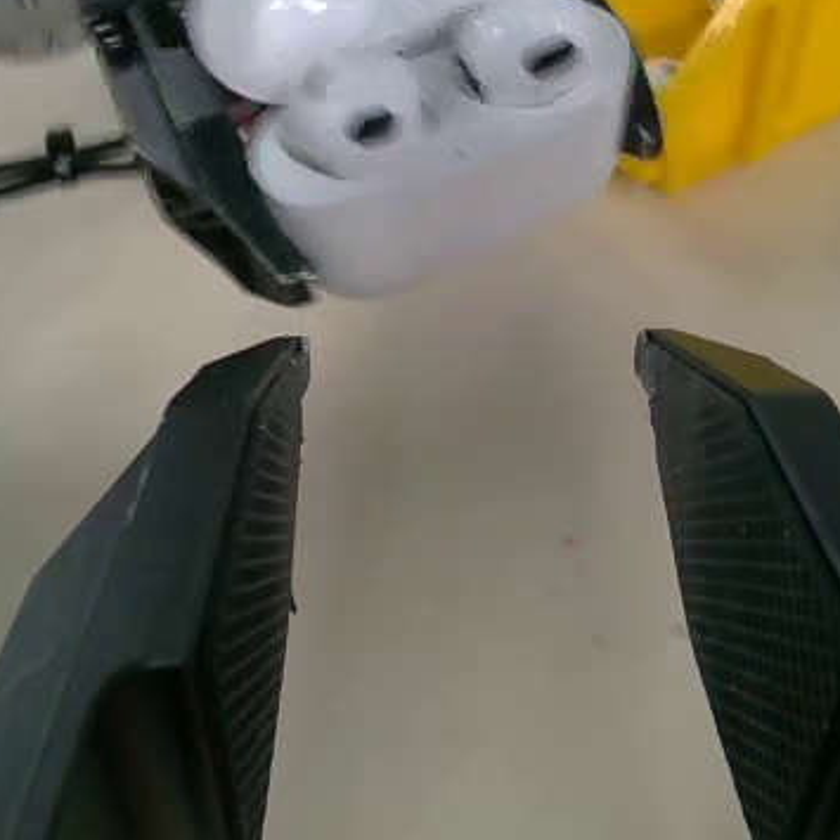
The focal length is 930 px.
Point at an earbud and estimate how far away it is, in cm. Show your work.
Location: (521, 41)
Edges: (455, 48), (583, 48)
Apparent size = 583 - 455 = 128 px
Real size: about 1.8 cm
Depth = focal length * real size / apparent size = 930 * 1.8 / 128 = 13.1 cm
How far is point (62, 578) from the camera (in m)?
0.064
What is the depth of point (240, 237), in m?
0.148
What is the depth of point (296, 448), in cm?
10.0
